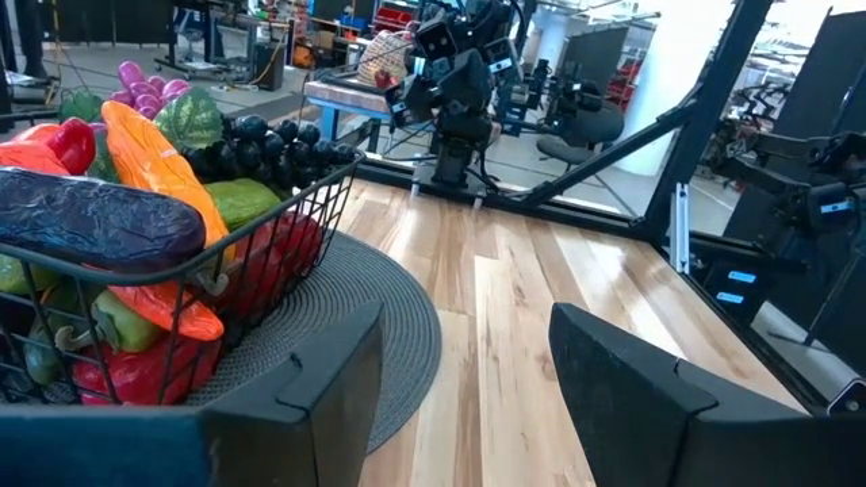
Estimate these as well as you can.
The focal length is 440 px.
I want to touch the pepper located at <137, 369>. How should I move, in my own frame, in cm? No need to be exact.
left 17, down 8, forward 10
in gripper frame, up/down to the green vegetable located at <187, 121>, in cm? No need to be exact.
up 4
Robot, how far forward along the gripper's pointing direction is the green vegetable located at <187, 121> from your fingertips, in cm? No need to be exact. Digits only.
20
By how much, and which way, is the green vegetable located at <187, 121> off to the side of the gripper, in cm? No need to be exact.
left 17
